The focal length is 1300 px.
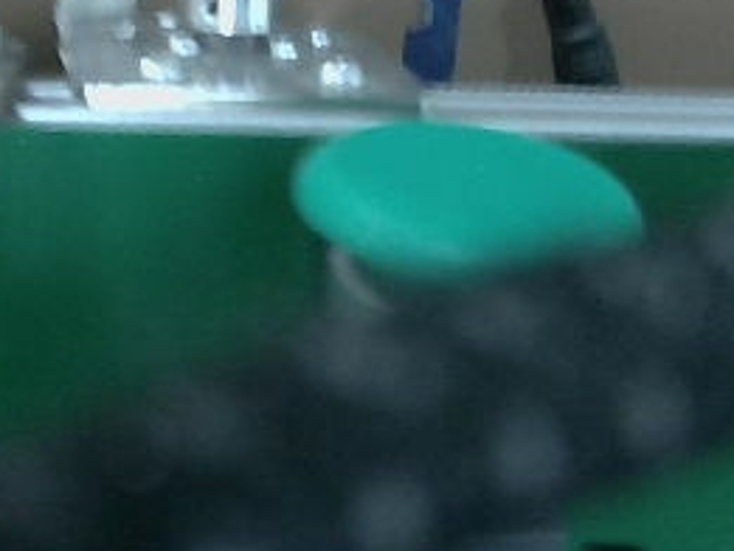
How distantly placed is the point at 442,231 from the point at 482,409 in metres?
0.02

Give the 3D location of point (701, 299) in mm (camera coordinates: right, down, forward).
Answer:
(35, 2, 143)

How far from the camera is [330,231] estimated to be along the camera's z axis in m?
0.15

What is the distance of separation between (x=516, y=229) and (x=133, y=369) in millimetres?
58

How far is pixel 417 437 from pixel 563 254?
30 millimetres

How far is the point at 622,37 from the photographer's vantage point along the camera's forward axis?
25.0 cm

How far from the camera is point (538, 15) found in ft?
0.80

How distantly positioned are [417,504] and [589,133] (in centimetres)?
6.9

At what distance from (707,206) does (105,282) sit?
8.3 cm

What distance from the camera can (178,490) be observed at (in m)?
0.12

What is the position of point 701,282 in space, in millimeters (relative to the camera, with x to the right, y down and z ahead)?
(35, 0, 144)

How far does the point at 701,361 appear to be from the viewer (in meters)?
0.14

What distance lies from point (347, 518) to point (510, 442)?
0.02 metres

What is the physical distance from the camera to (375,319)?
5.37 inches

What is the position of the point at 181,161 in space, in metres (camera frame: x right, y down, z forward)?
(-0.024, -0.015, 0.166)

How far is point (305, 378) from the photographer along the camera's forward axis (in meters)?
0.13

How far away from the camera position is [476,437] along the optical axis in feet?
0.43

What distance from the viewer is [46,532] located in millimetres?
115
